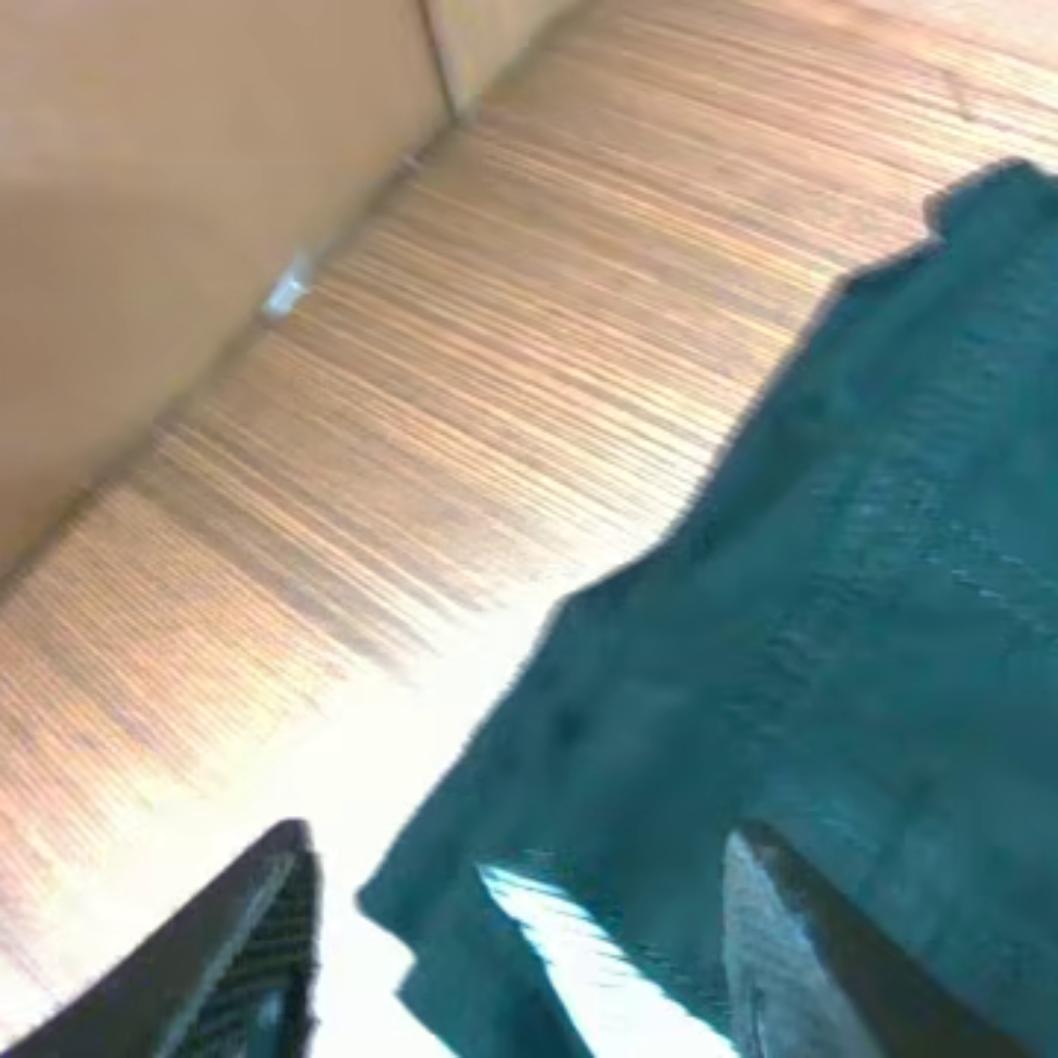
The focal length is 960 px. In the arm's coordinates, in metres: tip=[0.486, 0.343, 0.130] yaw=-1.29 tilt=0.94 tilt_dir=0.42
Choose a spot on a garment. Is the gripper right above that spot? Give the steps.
Garment: pixel (1035, 633)
Spot straight below the gripper: (588, 918)
Error right in the image ≈ 0.075 m
Error up in the image ≈ 0.045 m
Image right, in the arm's axes = (cos(yaw), sin(yaw)) = (cos(-1.29), sin(-1.29)) = (0.277, -0.961)
Image up, in the arm's axes = (-sin(yaw), cos(yaw)) = (0.961, 0.277)
Move = error right · image right + error up · image up = 0.075 · (0.277, -0.961) + 0.045 · (0.961, 0.277) = (0.064, -0.060) m
Goal = tip + move = (0.486, 0.343) + (0.064, -0.060) = (0.550, 0.283) m
Distance to move = √(0.064² + (-0.060)²) = 0.088 m
Lined up (within 0.02 m)? 0.088 ≥ 0.02, so no
